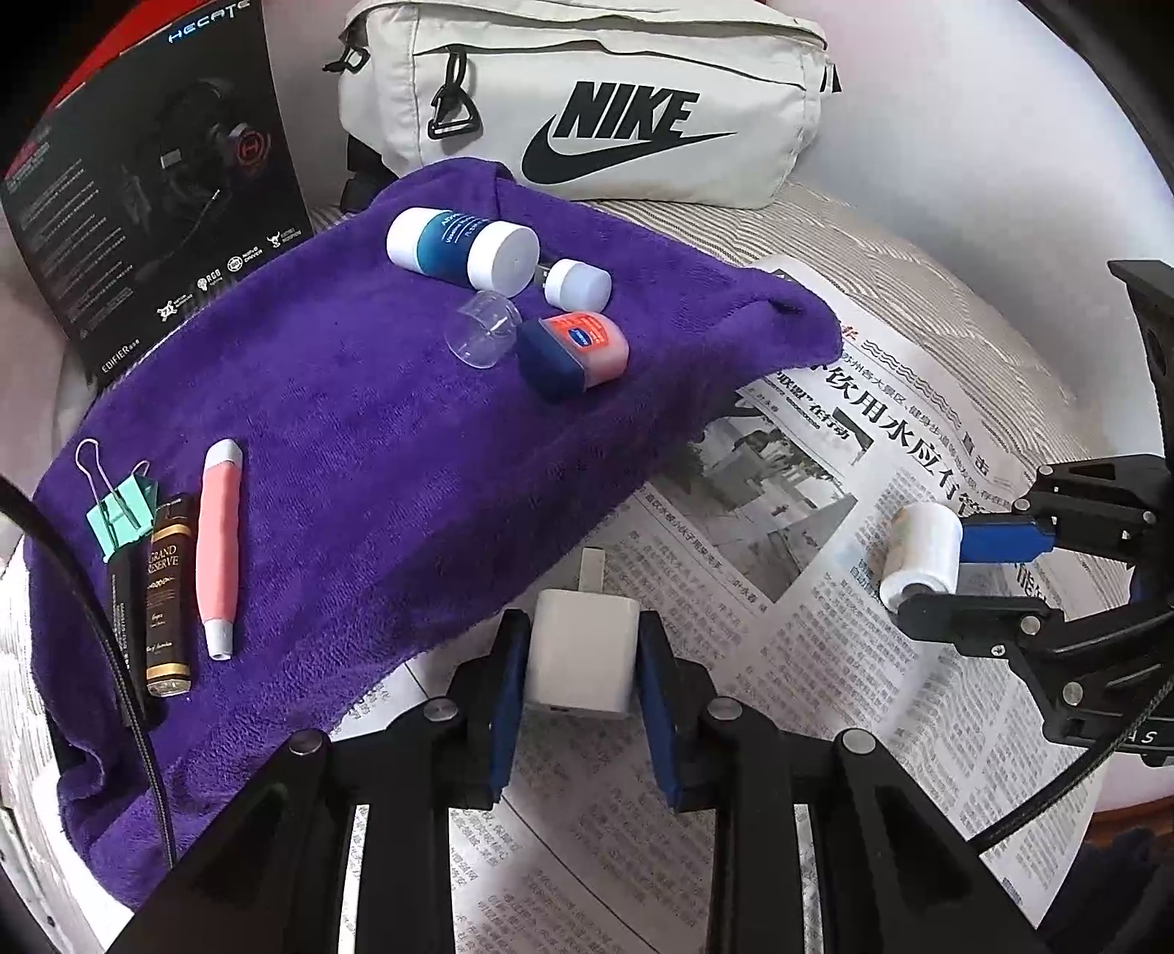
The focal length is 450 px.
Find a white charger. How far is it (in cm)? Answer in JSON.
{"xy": [580, 667], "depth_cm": 10.0}
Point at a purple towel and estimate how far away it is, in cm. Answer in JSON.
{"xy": [413, 485], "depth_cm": 14.4}
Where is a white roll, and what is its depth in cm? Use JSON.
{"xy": [927, 531], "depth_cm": 11.7}
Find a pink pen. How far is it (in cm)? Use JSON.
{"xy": [218, 548], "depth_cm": 11.9}
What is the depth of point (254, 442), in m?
0.153
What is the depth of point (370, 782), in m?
0.062
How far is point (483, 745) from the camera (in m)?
0.071
